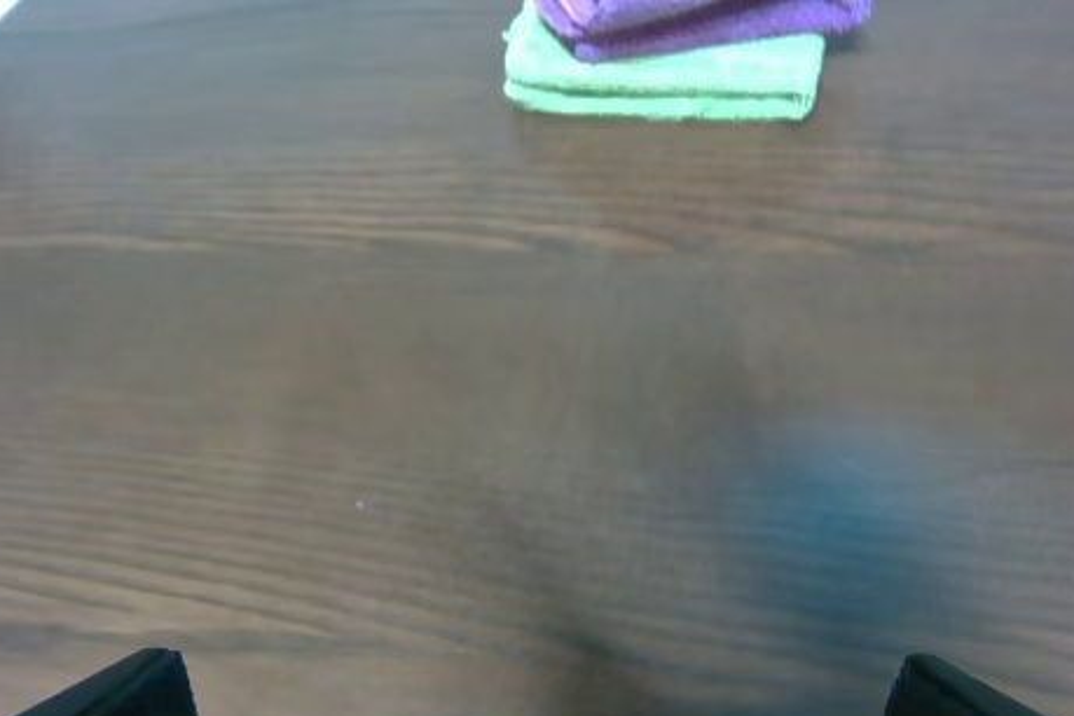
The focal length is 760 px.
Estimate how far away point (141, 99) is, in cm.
46.4
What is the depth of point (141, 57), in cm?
49.3
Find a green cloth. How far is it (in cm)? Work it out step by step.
Position in the image: (749, 80)
Opposite edges: (506, 52), (815, 90)
Size in pixels = √((815 − 506)² + (90 − 52)²) = 311 px
Physical size ≈ 15.0 cm
Distance = focal length × physical size ÷ size in pixels = 760 × 15.0 ÷ 311 = 36.7 cm
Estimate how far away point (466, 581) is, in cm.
25.2
